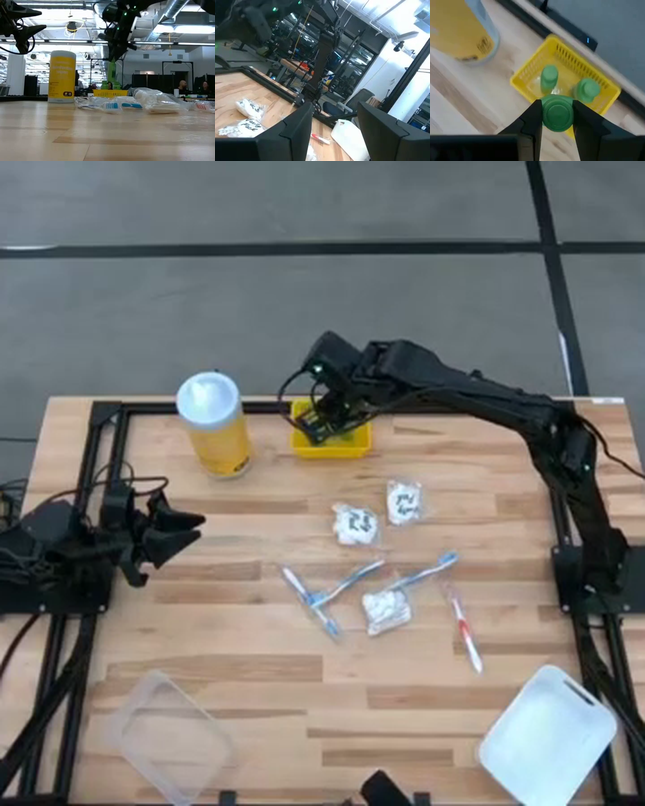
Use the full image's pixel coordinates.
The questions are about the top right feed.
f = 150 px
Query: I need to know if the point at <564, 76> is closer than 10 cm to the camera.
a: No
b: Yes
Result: a
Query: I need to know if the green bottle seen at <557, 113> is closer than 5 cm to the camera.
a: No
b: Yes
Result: a
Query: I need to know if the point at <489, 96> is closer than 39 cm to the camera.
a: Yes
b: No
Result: a
